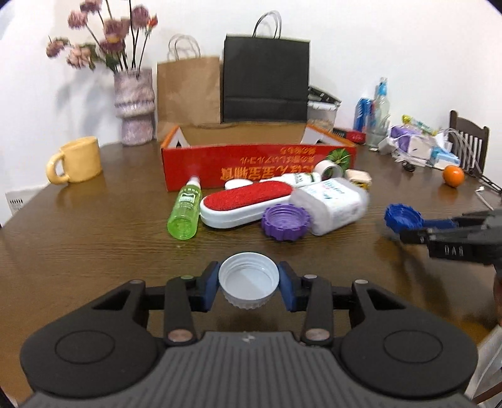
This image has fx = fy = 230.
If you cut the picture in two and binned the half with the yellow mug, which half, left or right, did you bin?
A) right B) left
B)

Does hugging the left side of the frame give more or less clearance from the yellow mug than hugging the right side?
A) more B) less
B)

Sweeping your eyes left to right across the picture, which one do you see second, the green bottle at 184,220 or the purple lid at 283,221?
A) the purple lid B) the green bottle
A)

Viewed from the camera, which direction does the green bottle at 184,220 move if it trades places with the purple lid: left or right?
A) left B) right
B)

